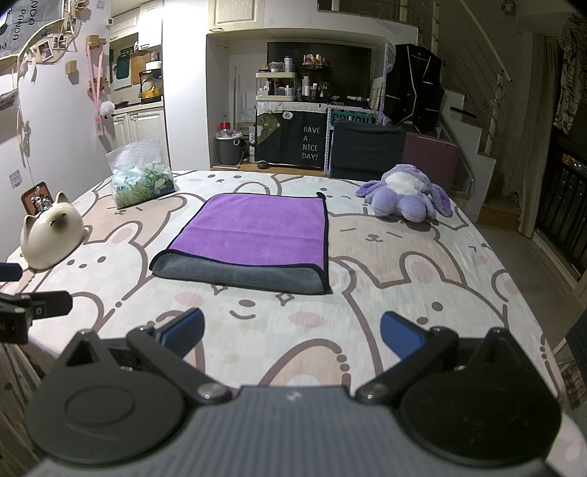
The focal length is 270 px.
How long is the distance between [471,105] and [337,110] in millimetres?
1185

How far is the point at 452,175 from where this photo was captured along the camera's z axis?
1851mm

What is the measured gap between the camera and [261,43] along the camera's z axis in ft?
6.644

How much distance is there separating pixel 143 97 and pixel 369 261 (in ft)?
8.683

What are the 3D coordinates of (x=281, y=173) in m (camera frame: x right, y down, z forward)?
(-0.098, -0.658, 2.296)

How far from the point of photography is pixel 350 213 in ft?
2.056

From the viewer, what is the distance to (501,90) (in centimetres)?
152.3

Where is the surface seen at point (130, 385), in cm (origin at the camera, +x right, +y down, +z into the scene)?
(-3.9, 3.3, 5.2)

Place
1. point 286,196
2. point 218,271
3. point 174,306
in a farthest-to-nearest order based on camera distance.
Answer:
point 286,196 > point 218,271 > point 174,306

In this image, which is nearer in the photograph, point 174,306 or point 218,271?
point 174,306

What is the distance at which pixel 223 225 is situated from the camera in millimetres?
549

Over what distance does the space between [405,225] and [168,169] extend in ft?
2.067

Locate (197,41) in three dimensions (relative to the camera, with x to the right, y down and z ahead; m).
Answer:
(-0.796, -1.722, 1.670)

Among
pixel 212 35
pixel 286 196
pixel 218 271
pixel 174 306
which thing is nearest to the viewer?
pixel 174 306

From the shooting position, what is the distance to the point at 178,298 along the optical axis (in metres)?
0.383

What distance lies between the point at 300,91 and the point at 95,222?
6.645ft

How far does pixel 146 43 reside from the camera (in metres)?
1.691

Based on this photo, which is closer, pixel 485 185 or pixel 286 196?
pixel 286 196

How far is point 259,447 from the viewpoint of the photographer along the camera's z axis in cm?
4.0

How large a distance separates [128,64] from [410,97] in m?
2.995

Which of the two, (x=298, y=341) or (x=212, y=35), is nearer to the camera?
(x=298, y=341)

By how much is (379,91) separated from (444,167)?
0.797m

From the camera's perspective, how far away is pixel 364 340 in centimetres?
33.7
